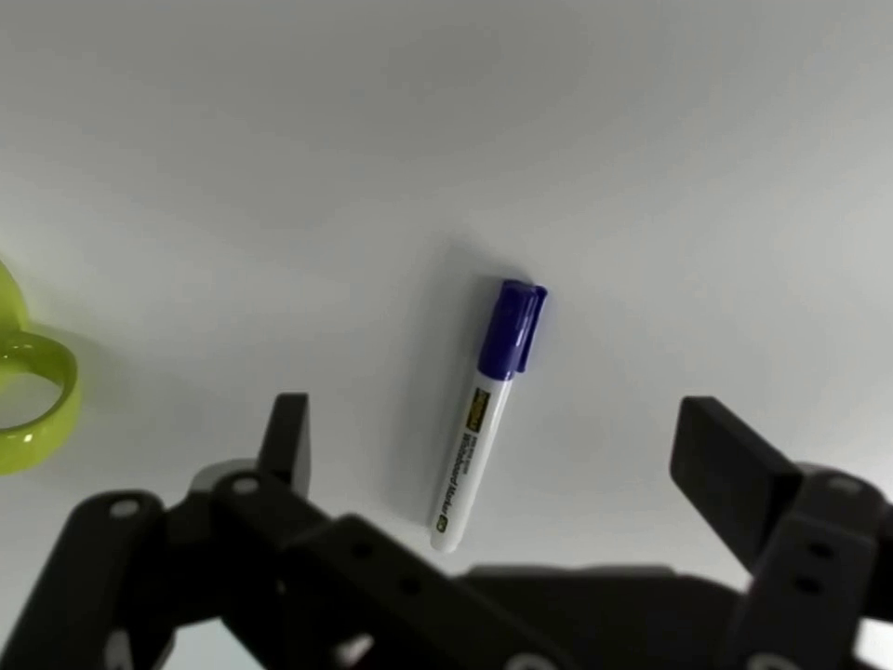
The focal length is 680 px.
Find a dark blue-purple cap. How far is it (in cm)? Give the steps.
Pixel: (524, 296)
Opposite edges: (497, 379), (525, 283)
Apparent span = sqrt((525 - 497)**2 + (379 - 283)**2) = 100 px
Actual span ~ 3.9 cm
Depth = focal length * actual span / apparent span = 680 * 3.9 / 100 = 26.5 cm
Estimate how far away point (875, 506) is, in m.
0.11
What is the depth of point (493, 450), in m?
0.30
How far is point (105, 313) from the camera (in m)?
0.28
